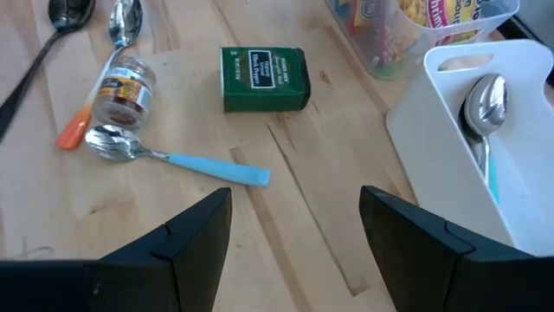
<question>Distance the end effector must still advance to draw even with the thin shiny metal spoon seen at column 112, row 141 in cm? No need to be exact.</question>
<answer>12 cm.</answer>
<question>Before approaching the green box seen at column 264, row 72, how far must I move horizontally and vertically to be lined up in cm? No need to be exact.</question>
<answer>Left 2 cm, up 4 cm.</answer>
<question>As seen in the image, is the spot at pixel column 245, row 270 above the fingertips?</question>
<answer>No.</answer>
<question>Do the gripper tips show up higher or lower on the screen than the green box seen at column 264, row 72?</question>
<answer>Lower.</answer>
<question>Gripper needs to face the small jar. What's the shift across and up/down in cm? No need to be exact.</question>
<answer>Left 13 cm, up 1 cm.</answer>
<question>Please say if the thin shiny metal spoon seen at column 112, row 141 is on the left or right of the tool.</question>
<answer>Left.</answer>
